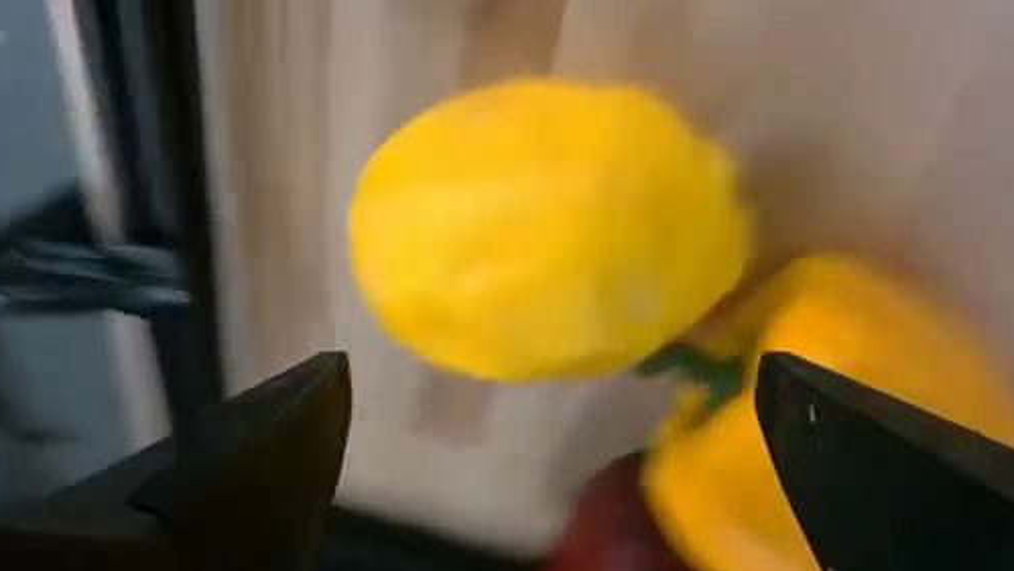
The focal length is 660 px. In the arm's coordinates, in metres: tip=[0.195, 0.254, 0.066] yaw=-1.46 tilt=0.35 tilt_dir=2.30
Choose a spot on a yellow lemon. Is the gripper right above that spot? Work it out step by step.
Yellow lemon: at (549, 226)
Where the gripper would land: (575, 347)
Offset right in the picture: about -0.007 m
Offset up in the picture: about 0.022 m
Picture right, in the arm's axes = (cos(yaw), sin(yaw)) = (cos(-1.46), sin(-1.46)) = (0.111, -0.994)
Picture up, in the arm's axes = (-sin(yaw), cos(yaw)) = (0.994, 0.111)
Move = offset right * picture right + offset up * picture up = -0.007 * (0.111, -0.994) + 0.022 * (0.994, 0.111) = (0.021, 0.009) m
Target = tip + move = (0.195, 0.254) + (0.021, 0.009) = (0.216, 0.263) m
Length of the move = sqrt(0.021^2 + 0.009^2) = 0.023 m
Lined up (within 0.02 m)? 0.023 >= 0.02, so no
